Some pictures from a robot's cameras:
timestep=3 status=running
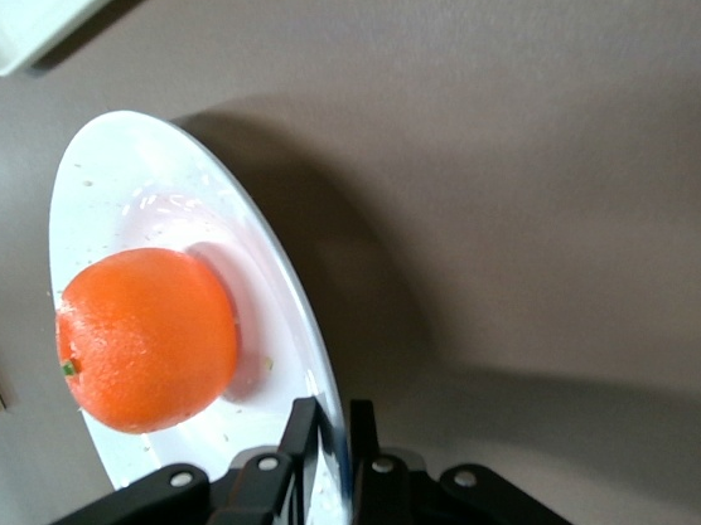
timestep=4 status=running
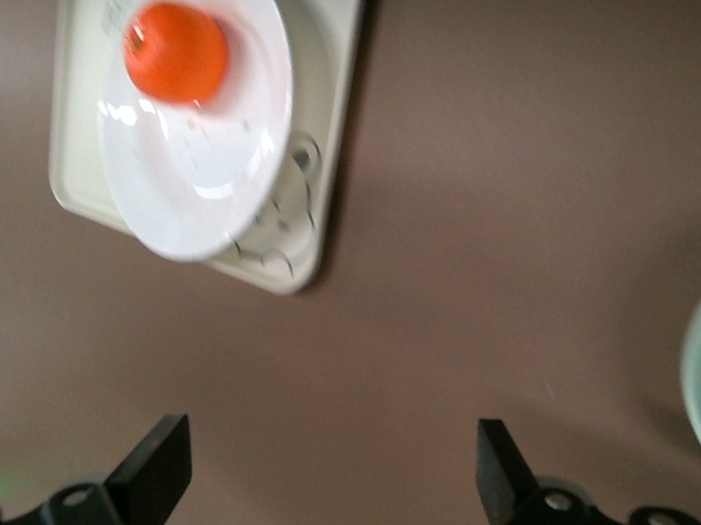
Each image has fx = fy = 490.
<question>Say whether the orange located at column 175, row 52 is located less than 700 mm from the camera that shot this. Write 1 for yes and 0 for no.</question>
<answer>1</answer>
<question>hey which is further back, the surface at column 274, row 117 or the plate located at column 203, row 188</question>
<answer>the plate located at column 203, row 188</answer>
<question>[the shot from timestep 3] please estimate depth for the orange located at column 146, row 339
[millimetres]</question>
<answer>172 mm</answer>
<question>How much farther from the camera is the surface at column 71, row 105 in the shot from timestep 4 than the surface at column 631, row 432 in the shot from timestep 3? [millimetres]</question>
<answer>382 mm</answer>
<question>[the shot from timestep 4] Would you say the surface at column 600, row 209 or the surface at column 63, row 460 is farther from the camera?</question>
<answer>the surface at column 63, row 460</answer>
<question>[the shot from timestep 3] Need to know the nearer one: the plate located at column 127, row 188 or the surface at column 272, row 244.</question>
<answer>the surface at column 272, row 244</answer>
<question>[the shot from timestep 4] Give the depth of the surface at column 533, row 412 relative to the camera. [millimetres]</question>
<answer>265 mm</answer>
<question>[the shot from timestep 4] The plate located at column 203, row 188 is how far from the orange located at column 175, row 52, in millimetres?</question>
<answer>109 mm</answer>
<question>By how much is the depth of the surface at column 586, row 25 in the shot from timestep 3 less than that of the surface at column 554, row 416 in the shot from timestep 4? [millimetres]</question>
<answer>148 mm</answer>
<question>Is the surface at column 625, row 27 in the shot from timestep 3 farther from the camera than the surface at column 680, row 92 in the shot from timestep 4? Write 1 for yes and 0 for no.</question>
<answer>0</answer>
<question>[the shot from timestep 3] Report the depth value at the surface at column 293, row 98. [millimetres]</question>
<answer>169 mm</answer>
